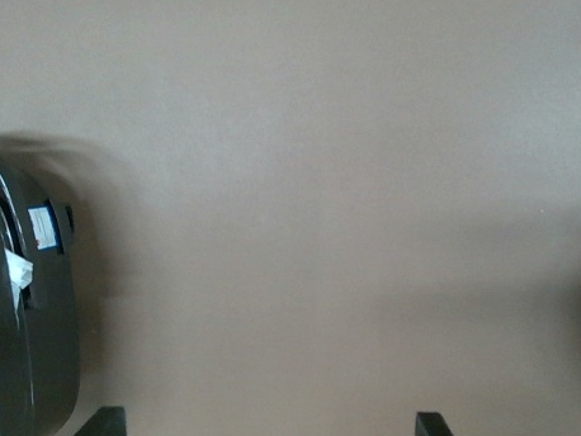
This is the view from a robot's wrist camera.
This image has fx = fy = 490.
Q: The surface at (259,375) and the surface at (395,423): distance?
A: 18.5 centimetres
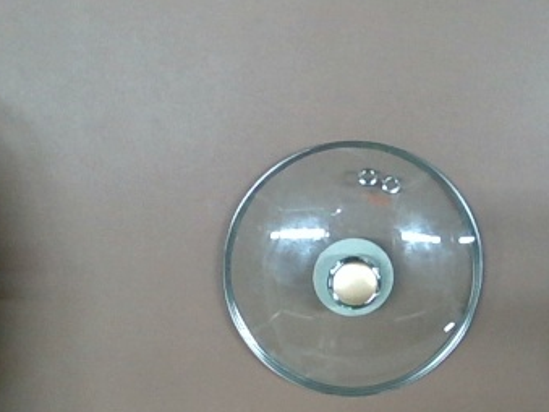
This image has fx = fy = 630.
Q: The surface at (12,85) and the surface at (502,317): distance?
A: 50.2 centimetres
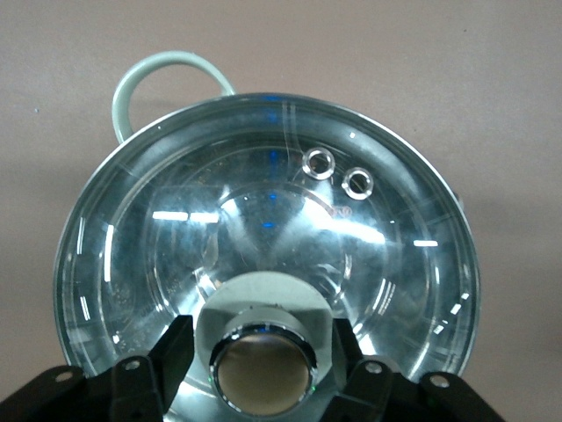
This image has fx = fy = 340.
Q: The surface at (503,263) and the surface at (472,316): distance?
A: 18.0 centimetres
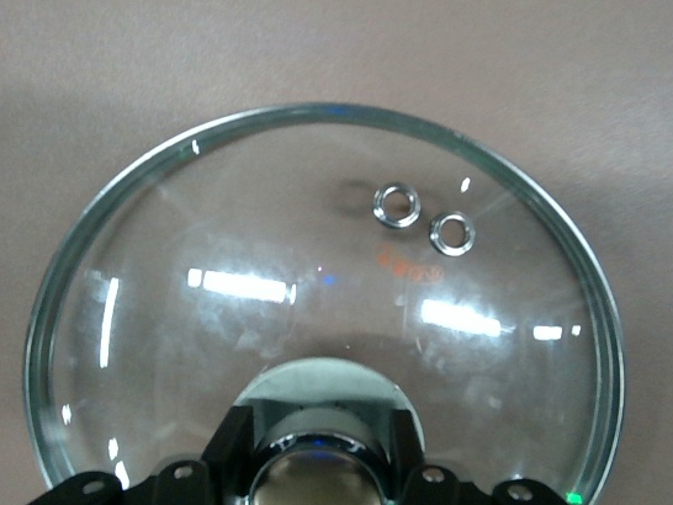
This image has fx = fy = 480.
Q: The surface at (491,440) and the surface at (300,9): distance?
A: 19.1 centimetres
